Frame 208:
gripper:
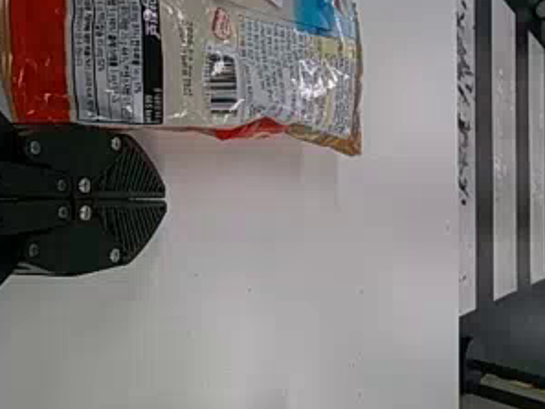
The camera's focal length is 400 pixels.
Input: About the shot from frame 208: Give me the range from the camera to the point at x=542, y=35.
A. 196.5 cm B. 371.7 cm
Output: B. 371.7 cm
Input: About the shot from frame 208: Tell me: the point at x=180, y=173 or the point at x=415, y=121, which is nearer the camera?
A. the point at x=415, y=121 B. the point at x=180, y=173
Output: B. the point at x=180, y=173
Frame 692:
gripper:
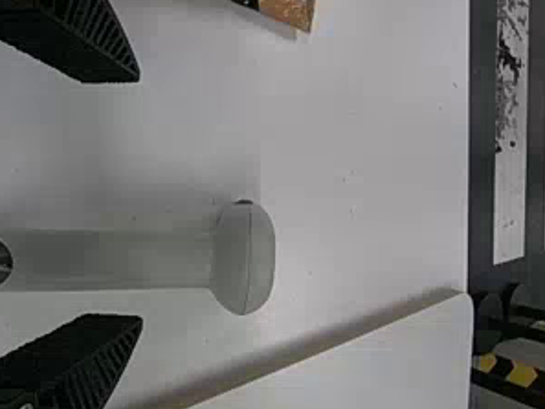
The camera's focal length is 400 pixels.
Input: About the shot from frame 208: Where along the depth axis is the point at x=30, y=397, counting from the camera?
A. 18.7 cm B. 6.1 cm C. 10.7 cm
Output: A. 18.7 cm
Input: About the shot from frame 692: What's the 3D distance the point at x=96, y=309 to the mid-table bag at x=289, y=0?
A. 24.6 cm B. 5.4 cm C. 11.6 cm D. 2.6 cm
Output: A. 24.6 cm
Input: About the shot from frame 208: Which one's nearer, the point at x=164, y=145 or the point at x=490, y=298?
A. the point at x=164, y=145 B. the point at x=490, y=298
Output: A. the point at x=164, y=145
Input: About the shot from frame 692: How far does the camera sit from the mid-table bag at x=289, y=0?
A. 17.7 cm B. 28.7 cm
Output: B. 28.7 cm
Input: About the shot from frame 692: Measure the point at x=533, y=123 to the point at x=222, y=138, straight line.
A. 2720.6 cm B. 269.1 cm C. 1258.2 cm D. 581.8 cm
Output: B. 269.1 cm
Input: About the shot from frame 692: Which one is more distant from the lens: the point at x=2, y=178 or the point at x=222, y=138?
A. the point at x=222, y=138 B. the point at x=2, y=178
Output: A. the point at x=222, y=138
